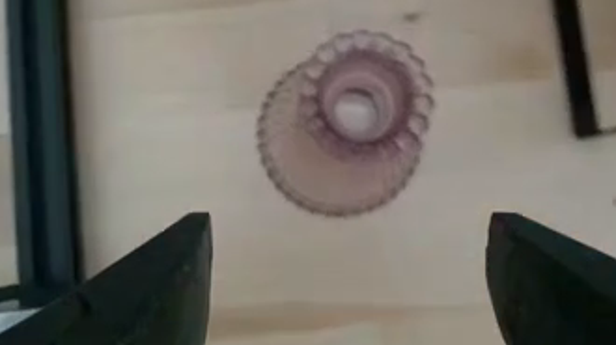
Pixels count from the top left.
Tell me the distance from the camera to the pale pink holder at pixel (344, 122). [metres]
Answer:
About 0.26 metres.
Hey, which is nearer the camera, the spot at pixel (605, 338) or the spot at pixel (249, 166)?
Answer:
The spot at pixel (605, 338).
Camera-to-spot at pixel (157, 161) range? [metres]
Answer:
About 0.26 metres.
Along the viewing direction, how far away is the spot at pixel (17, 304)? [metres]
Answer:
About 0.23 metres.
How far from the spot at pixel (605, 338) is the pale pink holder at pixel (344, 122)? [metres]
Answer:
About 0.19 metres.
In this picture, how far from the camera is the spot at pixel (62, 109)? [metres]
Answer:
About 0.24 metres.
